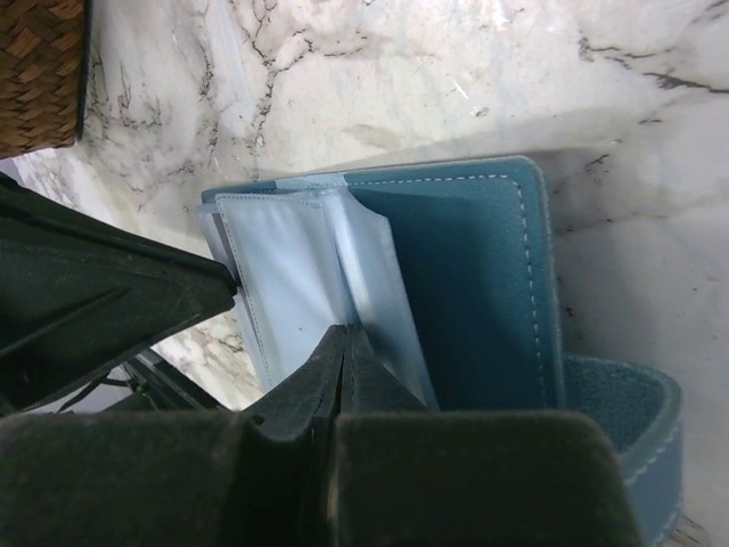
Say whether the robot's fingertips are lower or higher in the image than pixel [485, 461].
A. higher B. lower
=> A
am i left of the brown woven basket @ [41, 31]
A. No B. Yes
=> A
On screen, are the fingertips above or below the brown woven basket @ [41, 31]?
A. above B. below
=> B
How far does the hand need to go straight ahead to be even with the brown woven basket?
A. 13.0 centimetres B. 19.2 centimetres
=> A
